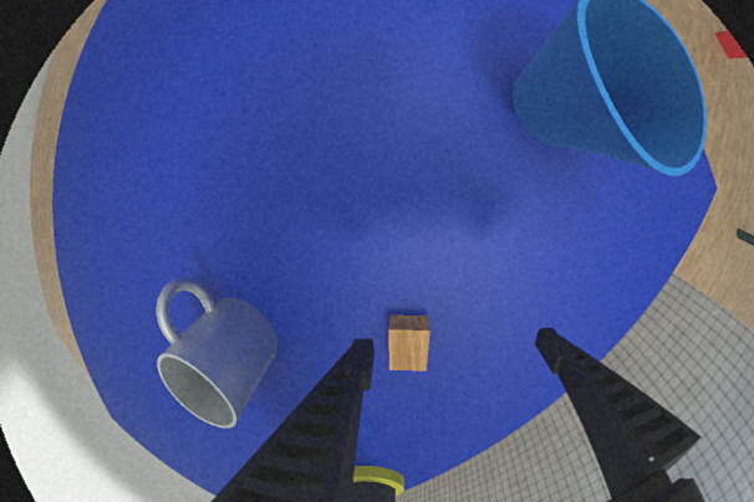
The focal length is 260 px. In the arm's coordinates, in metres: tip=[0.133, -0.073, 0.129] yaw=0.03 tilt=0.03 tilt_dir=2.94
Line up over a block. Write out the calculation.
Block: pixel (408, 342)
Where the gripper would land: (439, 268)
Error right in the image ~ -0.021 m
Error up in the image ~ -0.045 m
Image right, in the arm's axes = (cos(yaw), sin(yaw)) = (cos(0.03), sin(0.03)) = (1.000, 0.030)
Image up, in the arm's axes = (-sin(yaw), cos(yaw)) = (-0.030, 1.000)
Move = error right * image right + error up * image up = -0.021 * (1.000, 0.030) + (-0.045) * (-0.030, 1.000) = (-0.020, -0.046) m
New position = tip + move = (0.133, -0.073) + (-0.020, -0.046) = (0.113, -0.119) m
Length of the move = sqrt((-0.020)**2 + (-0.046)**2) = 0.050 m
Lined up already (within 0.02 m)? 0.050 >= 0.02, so no
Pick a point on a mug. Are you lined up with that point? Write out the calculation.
Mug: pixel (215, 352)
Where the gripper would land: (439, 268)
Error right in the image ~ -0.145 m
Error up in the image ~ -0.028 m
Image right, in the arm's axes = (cos(yaw), sin(yaw)) = (cos(0.03), sin(0.03)) = (1.000, 0.030)
Image up, in the arm's axes = (-sin(yaw), cos(yaw)) = (-0.030, 1.000)
Move = error right * image right + error up * image up = -0.145 * (1.000, 0.030) + (-0.028) * (-0.030, 1.000) = (-0.144, -0.032) m
New position = tip + move = (0.133, -0.073) + (-0.144, -0.032) = (-0.011, -0.105) m
Length of the move = sqrt((-0.144)**2 + (-0.032)**2) = 0.148 m
Lined up (within 0.02 m)? 0.148 >= 0.02, so no
